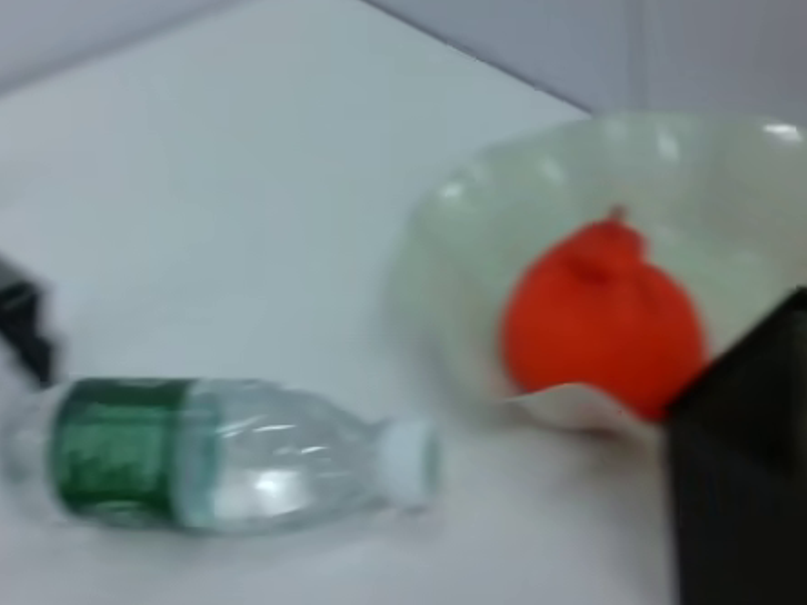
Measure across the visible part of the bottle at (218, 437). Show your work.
Physical size: about 5.8 cm
Opposite edges: (217, 531), (219, 380)
Apparent size = sqrt((219 - 217)^2 + (531 - 380)^2) = 151 px
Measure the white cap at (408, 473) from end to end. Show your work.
Physical size: about 3.3 cm
Opposite edges: (406, 422), (411, 510)
Apparent size = sqrt((411 - 406)^2 + (510 - 422)^2) = 88 px
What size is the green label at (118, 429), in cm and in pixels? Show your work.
Physical size: about 5.5 cm
Opposite edges: (105, 520), (126, 380)
Apparent size = sqrt((126 - 105)^2 + (520 - 380)^2) = 142 px
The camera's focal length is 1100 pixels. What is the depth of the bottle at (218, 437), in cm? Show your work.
Depth = focal length * physical size / apparent size = 1100 * 5.8 / 151 = 42.3 cm
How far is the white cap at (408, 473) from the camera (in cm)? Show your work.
Depth = focal length * physical size / apparent size = 1100 * 3.3 / 88 = 41.2 cm
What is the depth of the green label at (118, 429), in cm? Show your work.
Depth = focal length * physical size / apparent size = 1100 * 5.5 / 142 = 42.6 cm
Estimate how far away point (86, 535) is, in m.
0.462
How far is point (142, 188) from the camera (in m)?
0.693
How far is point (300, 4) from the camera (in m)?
0.878
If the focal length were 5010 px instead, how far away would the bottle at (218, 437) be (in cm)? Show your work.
Depth = focal length * physical size / apparent size = 5010 * 5.8 / 151 = 192.4 cm
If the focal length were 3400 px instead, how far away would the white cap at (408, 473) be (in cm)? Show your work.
Depth = focal length * physical size / apparent size = 3400 * 3.3 / 88 = 127.5 cm
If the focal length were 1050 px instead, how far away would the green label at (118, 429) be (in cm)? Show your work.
Depth = focal length * physical size / apparent size = 1050 * 5.5 / 142 = 40.7 cm
